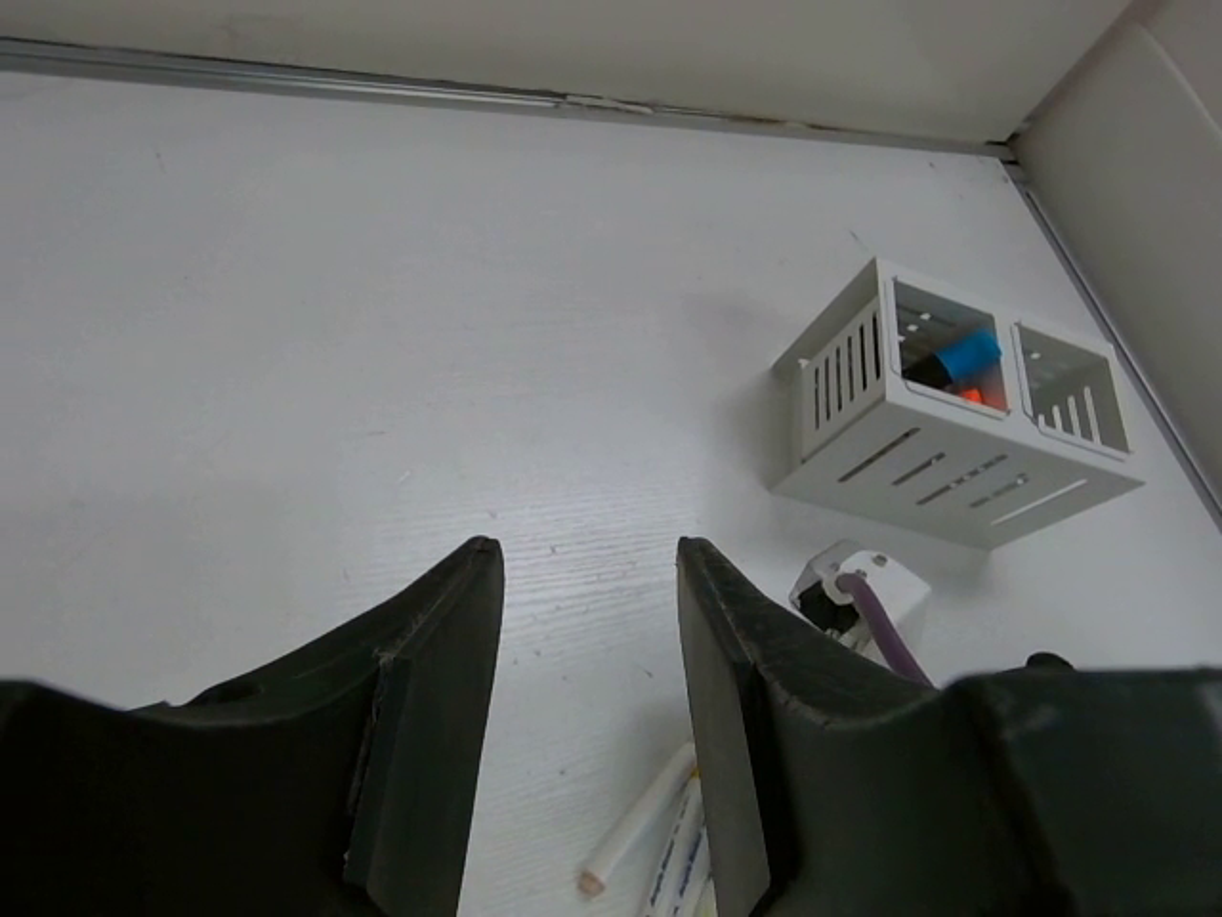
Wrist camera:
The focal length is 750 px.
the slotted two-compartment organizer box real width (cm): 16
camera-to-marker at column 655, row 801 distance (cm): 40
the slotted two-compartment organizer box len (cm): 23
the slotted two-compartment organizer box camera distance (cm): 44
